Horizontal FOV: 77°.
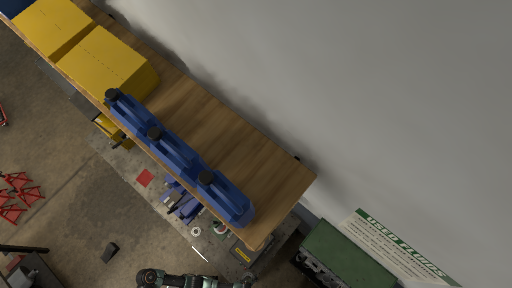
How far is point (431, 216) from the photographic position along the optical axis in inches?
33.41

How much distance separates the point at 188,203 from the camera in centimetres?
247.9

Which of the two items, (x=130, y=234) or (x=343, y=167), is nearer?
(x=343, y=167)

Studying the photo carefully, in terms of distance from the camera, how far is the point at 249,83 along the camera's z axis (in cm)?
102.3

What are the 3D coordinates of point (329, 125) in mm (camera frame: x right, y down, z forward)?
(193, -49, 852)

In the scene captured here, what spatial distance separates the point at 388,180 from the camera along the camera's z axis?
2.826 ft

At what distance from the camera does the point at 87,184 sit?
3.68 meters

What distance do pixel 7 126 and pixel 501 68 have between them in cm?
499.8

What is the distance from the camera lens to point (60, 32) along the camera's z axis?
1359 mm

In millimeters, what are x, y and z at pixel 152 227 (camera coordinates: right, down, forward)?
(-1100, 887, 3445)

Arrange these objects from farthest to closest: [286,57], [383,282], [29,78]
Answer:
1. [29,78]
2. [383,282]
3. [286,57]

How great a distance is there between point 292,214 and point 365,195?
1450 mm

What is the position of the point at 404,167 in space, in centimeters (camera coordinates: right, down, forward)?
(34.2, 5.4, 74.6)

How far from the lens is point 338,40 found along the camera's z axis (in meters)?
0.56

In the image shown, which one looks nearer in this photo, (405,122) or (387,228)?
(405,122)

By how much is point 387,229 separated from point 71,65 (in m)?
1.38

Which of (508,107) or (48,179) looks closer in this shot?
(508,107)

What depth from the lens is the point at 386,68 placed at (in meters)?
0.53

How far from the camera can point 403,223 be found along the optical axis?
1.03 meters

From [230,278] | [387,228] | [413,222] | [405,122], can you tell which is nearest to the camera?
[405,122]

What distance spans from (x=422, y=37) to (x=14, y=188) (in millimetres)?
4034

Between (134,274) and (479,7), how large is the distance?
3.60 m

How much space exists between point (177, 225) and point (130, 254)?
1.20 metres
